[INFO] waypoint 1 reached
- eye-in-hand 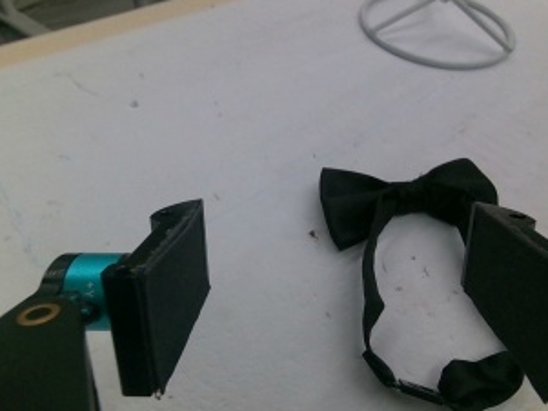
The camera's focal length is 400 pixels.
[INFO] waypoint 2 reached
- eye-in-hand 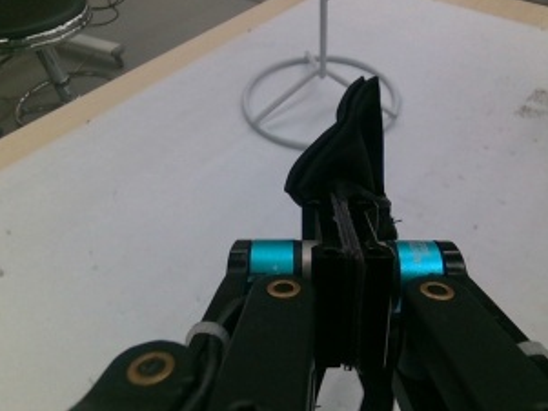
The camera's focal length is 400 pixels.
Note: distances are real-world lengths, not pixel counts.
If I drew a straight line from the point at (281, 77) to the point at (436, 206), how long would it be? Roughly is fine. 196 mm
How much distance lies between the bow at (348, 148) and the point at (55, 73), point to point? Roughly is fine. 1317 mm
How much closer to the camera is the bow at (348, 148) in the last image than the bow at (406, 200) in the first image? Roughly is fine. 96 mm
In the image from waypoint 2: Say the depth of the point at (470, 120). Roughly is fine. 317 mm
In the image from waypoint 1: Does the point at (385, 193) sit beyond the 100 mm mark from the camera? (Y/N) Y
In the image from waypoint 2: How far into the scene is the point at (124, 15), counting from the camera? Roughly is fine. 1975 mm
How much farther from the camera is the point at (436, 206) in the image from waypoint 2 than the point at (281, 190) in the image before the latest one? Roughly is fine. 37 mm
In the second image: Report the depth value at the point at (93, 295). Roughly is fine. 238 mm
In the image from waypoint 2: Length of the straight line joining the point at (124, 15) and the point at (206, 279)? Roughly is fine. 2107 mm
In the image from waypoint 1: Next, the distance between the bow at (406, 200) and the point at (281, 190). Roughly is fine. 69 mm
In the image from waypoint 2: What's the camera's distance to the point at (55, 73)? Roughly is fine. 1190 mm
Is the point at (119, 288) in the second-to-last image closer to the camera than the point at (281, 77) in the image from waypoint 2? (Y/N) Y
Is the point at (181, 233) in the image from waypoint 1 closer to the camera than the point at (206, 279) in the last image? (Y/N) Y
